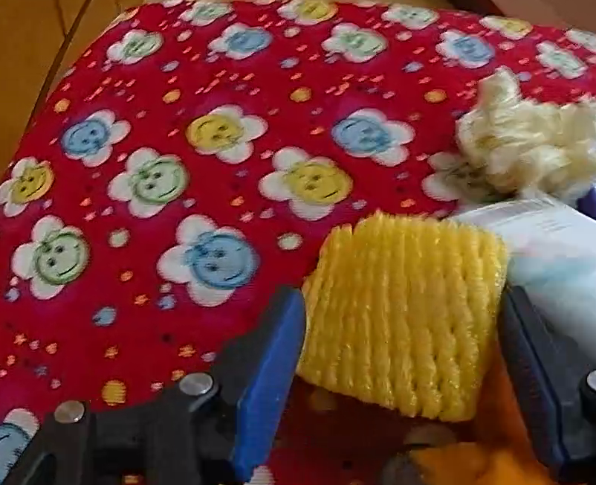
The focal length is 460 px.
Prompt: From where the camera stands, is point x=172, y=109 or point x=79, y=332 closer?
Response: point x=79, y=332

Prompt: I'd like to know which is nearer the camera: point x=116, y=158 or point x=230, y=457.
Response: point x=230, y=457

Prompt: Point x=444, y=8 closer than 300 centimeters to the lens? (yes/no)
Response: yes

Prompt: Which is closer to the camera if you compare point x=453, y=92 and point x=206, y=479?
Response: point x=206, y=479

